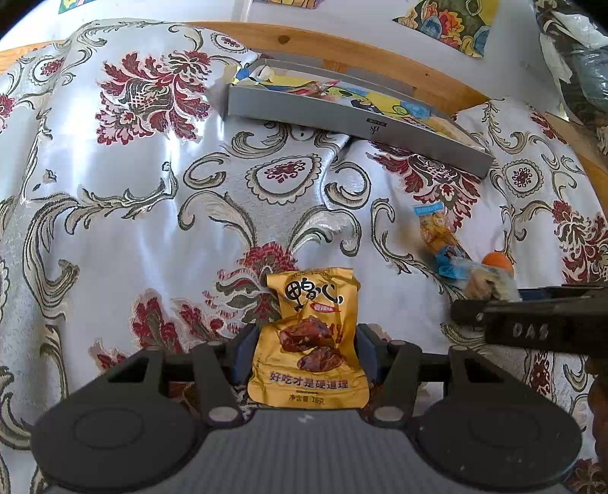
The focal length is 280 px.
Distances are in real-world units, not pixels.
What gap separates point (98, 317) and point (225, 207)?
12.8 cm

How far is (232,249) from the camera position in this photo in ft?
0.636

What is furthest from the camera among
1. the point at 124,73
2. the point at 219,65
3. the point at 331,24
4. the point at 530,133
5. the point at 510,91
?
the point at 510,91

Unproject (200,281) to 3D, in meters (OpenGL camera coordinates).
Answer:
(-0.068, -0.011, -0.173)

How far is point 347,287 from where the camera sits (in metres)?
0.175

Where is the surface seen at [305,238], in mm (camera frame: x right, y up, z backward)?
(-1, 18, -204)

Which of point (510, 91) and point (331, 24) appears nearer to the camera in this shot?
point (331, 24)

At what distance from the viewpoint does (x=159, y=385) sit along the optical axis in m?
0.066

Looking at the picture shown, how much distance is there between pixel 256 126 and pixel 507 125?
42.8cm

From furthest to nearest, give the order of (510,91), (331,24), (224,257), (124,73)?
(510,91), (331,24), (124,73), (224,257)

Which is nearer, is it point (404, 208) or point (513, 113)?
point (404, 208)

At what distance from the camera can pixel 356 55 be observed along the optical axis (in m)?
0.419

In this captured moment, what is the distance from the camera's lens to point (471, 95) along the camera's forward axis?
17.81 inches

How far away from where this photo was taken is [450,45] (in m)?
0.434

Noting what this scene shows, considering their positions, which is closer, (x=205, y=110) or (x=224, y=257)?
(x=224, y=257)

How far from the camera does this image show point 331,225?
214 millimetres

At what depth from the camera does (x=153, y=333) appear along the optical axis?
0.128 m

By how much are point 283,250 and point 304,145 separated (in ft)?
0.482

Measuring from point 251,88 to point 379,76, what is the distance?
329 millimetres

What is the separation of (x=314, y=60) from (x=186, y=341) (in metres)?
0.516

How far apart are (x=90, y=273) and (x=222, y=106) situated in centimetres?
24.2

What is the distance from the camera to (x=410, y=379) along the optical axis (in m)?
0.073

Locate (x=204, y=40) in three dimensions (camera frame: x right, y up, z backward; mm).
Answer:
(-148, 323, -290)
